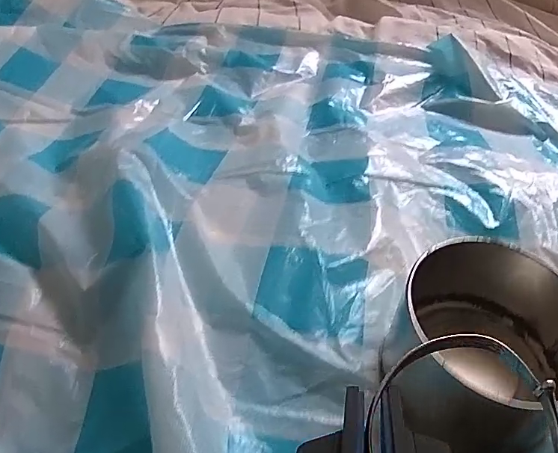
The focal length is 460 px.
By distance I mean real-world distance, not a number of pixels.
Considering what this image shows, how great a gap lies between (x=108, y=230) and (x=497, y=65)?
1.691 feet

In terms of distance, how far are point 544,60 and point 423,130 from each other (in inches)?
13.65

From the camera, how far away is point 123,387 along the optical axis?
0.188 m

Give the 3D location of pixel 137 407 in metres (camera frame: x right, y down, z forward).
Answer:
(-0.063, 0.074, 0.179)

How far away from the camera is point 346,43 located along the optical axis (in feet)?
1.741

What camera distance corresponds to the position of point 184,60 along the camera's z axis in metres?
0.466

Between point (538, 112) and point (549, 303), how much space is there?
32.7 cm

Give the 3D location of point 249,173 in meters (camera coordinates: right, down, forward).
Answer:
(-0.021, -0.036, 0.318)

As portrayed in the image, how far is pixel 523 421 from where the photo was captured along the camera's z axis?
14.8 centimetres

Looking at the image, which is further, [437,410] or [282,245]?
[282,245]

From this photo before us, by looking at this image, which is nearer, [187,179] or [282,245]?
[282,245]

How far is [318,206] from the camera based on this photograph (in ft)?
0.946

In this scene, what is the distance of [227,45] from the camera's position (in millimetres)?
512

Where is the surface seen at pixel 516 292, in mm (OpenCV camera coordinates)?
(124, 33, 218)

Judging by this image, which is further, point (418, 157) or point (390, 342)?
point (418, 157)

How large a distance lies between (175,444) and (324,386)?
0.253 ft

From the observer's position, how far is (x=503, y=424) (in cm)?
15.1

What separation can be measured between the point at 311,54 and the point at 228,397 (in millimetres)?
429

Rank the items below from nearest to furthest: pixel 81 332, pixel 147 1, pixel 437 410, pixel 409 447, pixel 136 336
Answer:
pixel 409 447
pixel 437 410
pixel 136 336
pixel 81 332
pixel 147 1

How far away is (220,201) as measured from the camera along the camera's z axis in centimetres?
29.1

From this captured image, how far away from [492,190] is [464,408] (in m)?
0.215

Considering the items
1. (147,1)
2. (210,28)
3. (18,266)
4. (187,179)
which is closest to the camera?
(18,266)

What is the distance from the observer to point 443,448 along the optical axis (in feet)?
0.271
